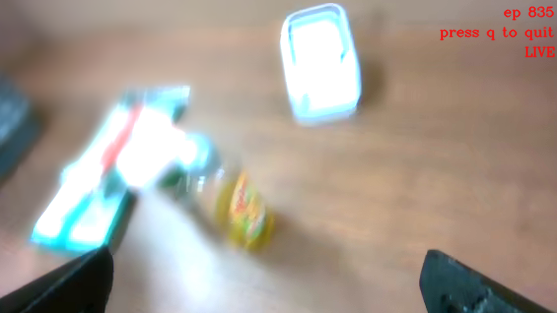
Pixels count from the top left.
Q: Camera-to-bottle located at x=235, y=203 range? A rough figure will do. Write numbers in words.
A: Two hundred eighty-eight millimetres
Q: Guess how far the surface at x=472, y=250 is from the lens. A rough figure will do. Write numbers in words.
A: Three hundred ten millimetres
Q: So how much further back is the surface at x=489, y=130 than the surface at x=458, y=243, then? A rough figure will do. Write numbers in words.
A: Fifty-nine millimetres
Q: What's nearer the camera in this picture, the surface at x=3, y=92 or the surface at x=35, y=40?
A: The surface at x=3, y=92
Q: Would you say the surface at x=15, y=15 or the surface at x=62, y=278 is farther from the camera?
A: The surface at x=15, y=15
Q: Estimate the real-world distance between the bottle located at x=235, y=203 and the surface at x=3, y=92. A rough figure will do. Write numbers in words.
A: Five hundred eighteen millimetres
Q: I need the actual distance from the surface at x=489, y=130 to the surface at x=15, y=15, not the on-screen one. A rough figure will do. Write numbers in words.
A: One thousand one hundred fifteen millimetres
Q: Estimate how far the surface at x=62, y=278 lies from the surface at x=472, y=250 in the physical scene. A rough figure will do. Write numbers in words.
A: Three hundred thirty-nine millimetres
